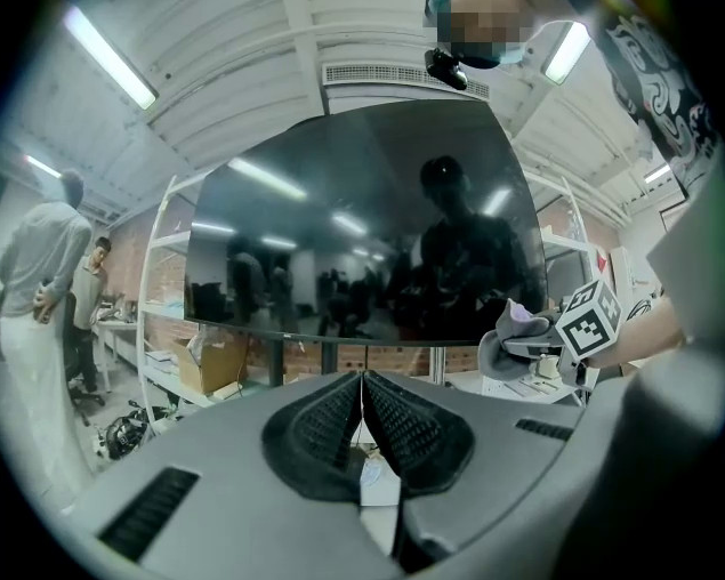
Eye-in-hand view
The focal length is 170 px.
1. I'd like the distance from the camera to the point at [397, 429].
7.5 centimeters
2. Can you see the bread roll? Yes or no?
no
